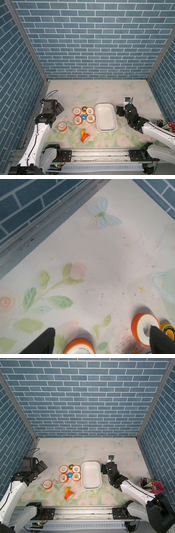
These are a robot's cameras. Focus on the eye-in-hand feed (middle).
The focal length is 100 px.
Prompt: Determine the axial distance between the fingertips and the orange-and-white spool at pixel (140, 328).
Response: Approx. 0.095 meters.

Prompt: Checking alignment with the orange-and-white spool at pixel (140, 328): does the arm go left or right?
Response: Going by the photo, right.

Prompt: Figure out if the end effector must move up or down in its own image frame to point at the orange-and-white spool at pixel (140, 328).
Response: Down, in the camera frame.

